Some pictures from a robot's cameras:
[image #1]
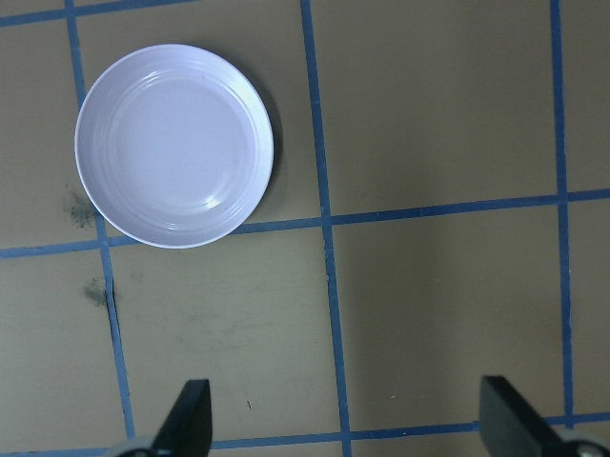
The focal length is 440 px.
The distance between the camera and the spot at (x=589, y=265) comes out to 45.5 centimetres.
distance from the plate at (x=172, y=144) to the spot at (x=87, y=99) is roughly 9.0 centimetres
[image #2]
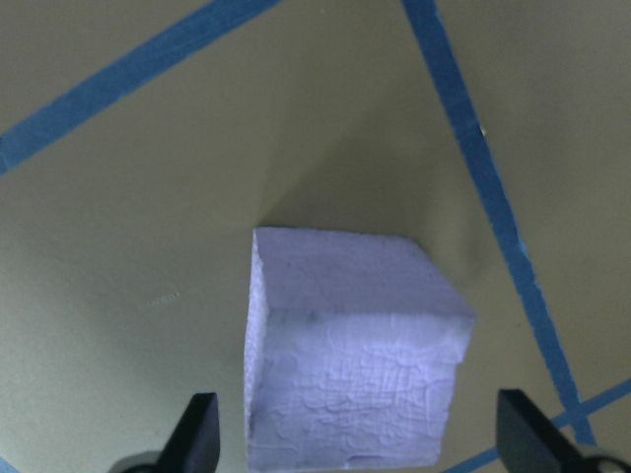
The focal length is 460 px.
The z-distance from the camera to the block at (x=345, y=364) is 12.6 centimetres.
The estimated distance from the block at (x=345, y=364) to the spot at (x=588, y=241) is 13.4 centimetres.
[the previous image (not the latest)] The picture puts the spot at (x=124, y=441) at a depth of 49.8 centimetres.
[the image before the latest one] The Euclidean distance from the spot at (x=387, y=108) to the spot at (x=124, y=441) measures 46.8 centimetres.
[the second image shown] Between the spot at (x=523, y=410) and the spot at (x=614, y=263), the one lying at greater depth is the spot at (x=614, y=263).
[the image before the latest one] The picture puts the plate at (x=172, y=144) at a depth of 45.8 centimetres.
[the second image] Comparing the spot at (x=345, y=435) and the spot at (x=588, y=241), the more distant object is the spot at (x=588, y=241).
